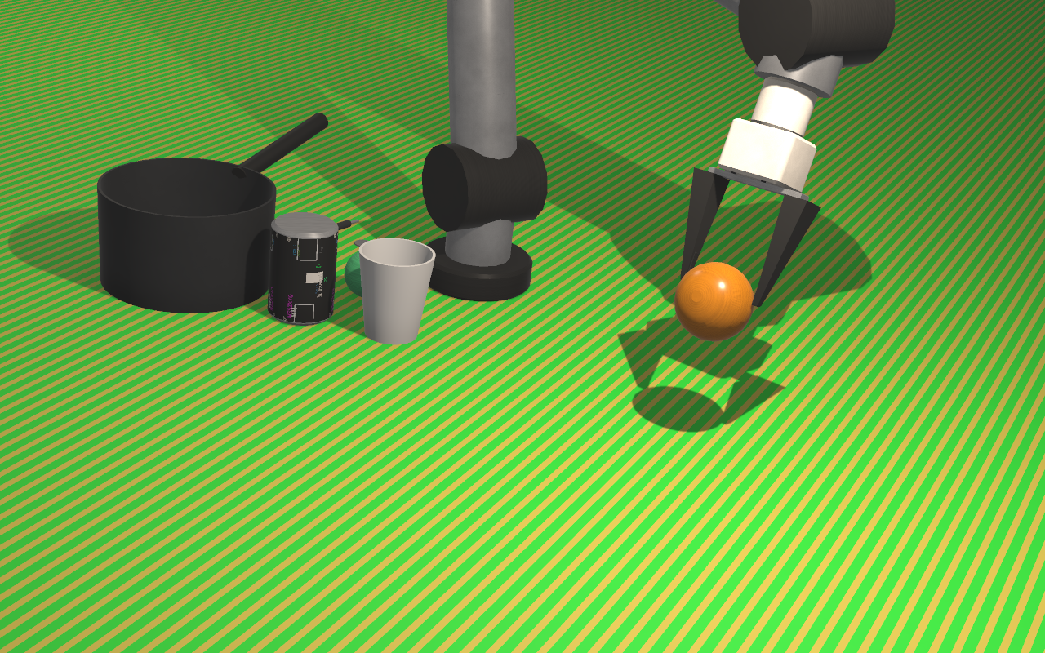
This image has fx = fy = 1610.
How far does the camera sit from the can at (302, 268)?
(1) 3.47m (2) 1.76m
2
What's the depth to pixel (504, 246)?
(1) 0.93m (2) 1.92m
2
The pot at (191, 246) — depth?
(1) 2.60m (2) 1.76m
2
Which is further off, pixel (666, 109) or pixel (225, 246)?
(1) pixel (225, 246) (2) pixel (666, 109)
2
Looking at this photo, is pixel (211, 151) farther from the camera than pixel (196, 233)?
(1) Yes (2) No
1
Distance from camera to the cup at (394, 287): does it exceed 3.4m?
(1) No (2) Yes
1
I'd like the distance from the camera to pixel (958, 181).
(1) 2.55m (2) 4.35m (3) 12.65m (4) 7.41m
1
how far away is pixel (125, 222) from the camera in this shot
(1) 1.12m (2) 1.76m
2
